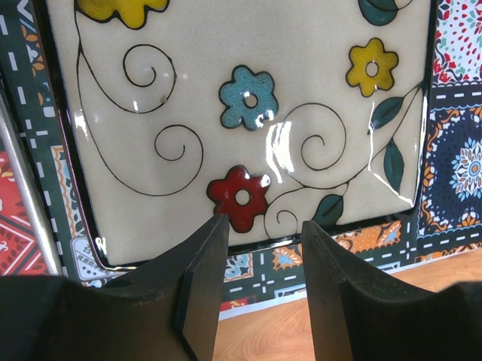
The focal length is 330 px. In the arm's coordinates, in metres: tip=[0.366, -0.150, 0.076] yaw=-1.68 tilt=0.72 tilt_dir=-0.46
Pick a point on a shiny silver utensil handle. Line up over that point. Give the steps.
Shiny silver utensil handle: pixel (25, 180)
Going straight down, the gripper lands at: (240, 198)
Gap right in the image ~ -0.113 m
Gap up in the image ~ 0.015 m
Image right, in the arm's axes = (cos(yaw), sin(yaw)) = (cos(-1.68), sin(-1.68)) = (-0.109, -0.994)
Image up, in the arm's axes = (-sin(yaw), cos(yaw)) = (0.994, -0.109)
Move = gap right * image right + gap up * image up = -0.113 * (-0.109, -0.994) + 0.015 * (0.994, -0.109) = (0.027, 0.111) m
Target = tip + move = (0.366, -0.150) + (0.027, 0.111) = (0.393, -0.039) m
Distance to move = sqrt(0.027**2 + 0.111**2) = 0.114 m
Lined up before moving (within 0.02 m)? 0.114 >= 0.02, so no
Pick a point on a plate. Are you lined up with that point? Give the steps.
Plate: pixel (242, 104)
Going straight down, the gripper lands at: (240, 198)
Gap right in the image ~ 0.001 m
Gap up in the image ~ 0.055 m
Image right, in the arm's axes = (cos(yaw), sin(yaw)) = (cos(-1.68), sin(-1.68)) = (-0.109, -0.994)
Image up, in the arm's axes = (-sin(yaw), cos(yaw)) = (0.994, -0.109)
Move = gap right * image right + gap up * image up = 0.001 * (-0.109, -0.994) + 0.055 * (0.994, -0.109) = (0.055, -0.007) m
Target = tip + move = (0.366, -0.150) + (0.055, -0.007) = (0.421, -0.157) m
Distance to move = sqrt(0.055**2 + (-0.007)**2) = 0.055 m
Lined up (within 0.02 m)? 0.055 >= 0.02, so no
